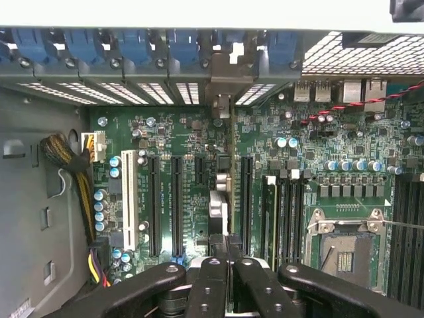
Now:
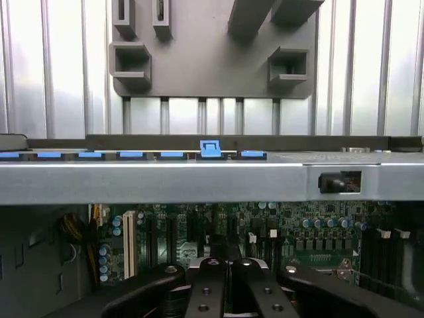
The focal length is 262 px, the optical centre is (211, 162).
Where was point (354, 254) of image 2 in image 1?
[386, 203]
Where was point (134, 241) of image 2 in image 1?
[134, 186]
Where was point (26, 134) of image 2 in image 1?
hidden
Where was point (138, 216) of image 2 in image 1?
[138, 154]
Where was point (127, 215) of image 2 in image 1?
[126, 152]
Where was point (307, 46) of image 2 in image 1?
out of view
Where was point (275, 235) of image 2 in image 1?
[297, 176]
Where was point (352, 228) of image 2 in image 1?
[383, 174]
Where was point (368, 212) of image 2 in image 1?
[403, 155]
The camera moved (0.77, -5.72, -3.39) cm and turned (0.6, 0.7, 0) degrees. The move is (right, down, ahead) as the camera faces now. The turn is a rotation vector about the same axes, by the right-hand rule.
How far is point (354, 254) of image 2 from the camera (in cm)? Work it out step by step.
Same point in image 1: (386, 203)
Lens distortion: small
With the camera's turn undone = (386, 203) rotated by (-0.6, -0.7, 0) degrees = (382, 205)
Disparity in y = 205 - 254 = -49 px
Pixels from centre = 205 - 162 = 43 px
Depth = (focal length * move down - pixels from centre * move ahead) / disparity = (262 * (-5.72) - 43 * (-3.39)) / (-49) = (-1498.64 - (-145.77)) / (-49) = -1352.87 / (-49) = 27.6 cm
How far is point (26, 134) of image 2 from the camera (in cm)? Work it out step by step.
Same point in image 1: hidden, so can't triangulate
Depth ~ 27.2 cm
